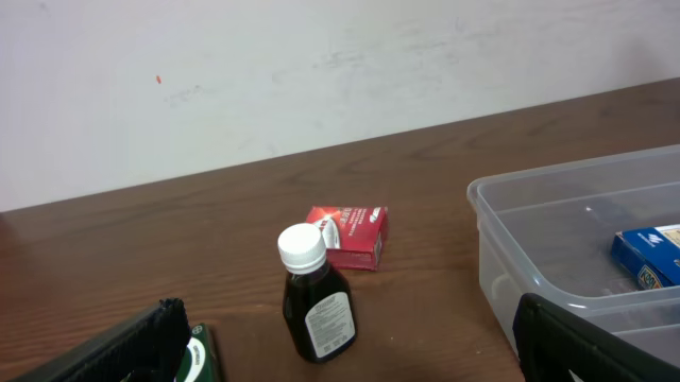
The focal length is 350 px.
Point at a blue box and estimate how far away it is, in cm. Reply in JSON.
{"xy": [645, 248], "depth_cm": 26.6}
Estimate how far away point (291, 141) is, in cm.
59.7
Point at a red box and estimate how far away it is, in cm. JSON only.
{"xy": [353, 226], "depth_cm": 35.0}
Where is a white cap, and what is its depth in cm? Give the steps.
Pixel: (301, 240)
Edge pixels: (294, 225), (310, 272)
Span in pixels = sqrt((310 - 294)^2 + (272 - 225)^2) = 50 px
True span: about 3.3 cm
Distance from the camera = focal length * true span / span in pixels = 350 * 3.3 / 50 = 23.1 cm
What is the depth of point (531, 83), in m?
0.59
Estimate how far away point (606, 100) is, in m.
0.60
